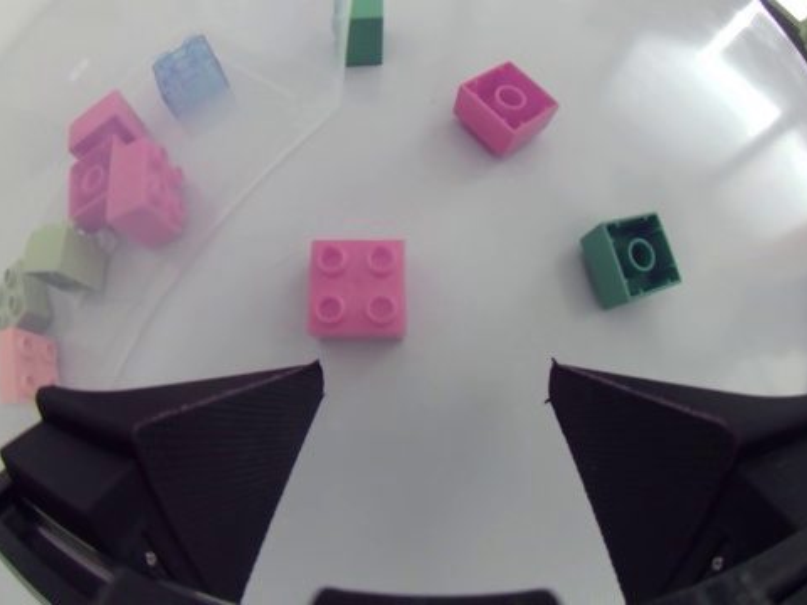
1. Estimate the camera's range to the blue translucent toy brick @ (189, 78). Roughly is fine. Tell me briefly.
Around 152 mm.
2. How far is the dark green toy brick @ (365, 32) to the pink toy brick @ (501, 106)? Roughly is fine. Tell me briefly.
It's about 71 mm.
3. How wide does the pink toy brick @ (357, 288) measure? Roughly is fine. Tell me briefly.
Something like 30 mm.
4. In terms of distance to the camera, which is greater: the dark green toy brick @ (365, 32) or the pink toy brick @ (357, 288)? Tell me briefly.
The dark green toy brick is more distant.
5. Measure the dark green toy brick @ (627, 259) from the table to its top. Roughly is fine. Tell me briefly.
It's 23 mm tall.
